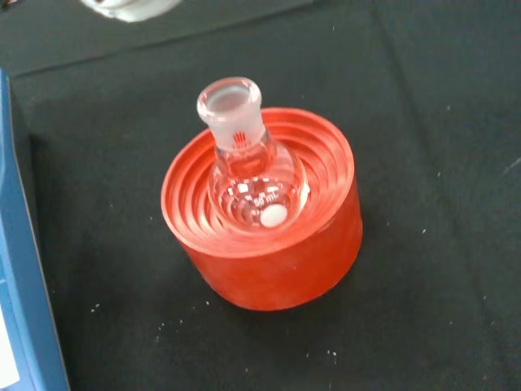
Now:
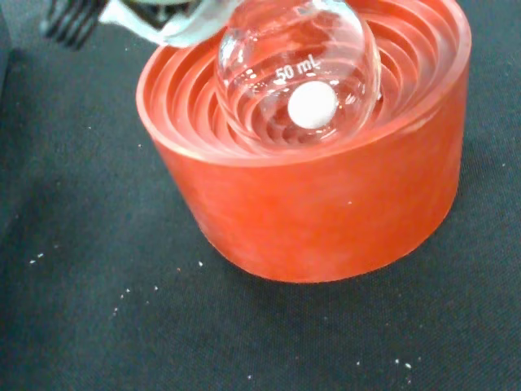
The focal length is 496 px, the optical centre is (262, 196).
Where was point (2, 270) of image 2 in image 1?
[72, 318]
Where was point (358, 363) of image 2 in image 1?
[307, 355]
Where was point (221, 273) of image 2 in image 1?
[221, 308]
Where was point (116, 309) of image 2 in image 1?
[157, 337]
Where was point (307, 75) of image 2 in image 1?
[264, 189]
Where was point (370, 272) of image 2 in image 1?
[312, 300]
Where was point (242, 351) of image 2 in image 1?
[240, 356]
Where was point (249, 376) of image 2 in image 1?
[246, 369]
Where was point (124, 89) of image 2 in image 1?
[130, 170]
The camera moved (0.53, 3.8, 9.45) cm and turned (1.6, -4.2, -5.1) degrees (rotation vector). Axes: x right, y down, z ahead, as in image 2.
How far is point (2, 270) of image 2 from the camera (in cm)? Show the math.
Same point in image 1: (72, 318)
Lens distortion: small
Corrected for the turn = (72, 318) rotated by (-1.6, 4.2, 5.1) degrees = (101, 314)
Disparity in x = 101 - 2 = 99 px
Pixels from centre = 101 - 262 = -161 px
Depth = (focal length * move right - pixels from centre * move ahead) / disparity = (496 * 0.53 - (-161) * 9.45) / 99 = (262.88 - (-1521.45)) / 99 = 1784.33 / 99 = 18.0 cm
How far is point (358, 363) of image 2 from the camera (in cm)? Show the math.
Same point in image 1: (307, 355)
Lens distortion: small
Corrected for the turn = (307, 355) rotated by (-1.6, 4.2, 5.1) degrees = (329, 377)
Disparity in x = 329 - 358 = -29 px
Pixels from centre = 329 - 262 = 67 px
Depth = (focal length * move right - pixels from centre * move ahead) / disparity = (496 * 0.53 - 67 * 9.45) / (-29) = (262.88 - 633.15) / (-29) = -370.27 / (-29) = 12.8 cm
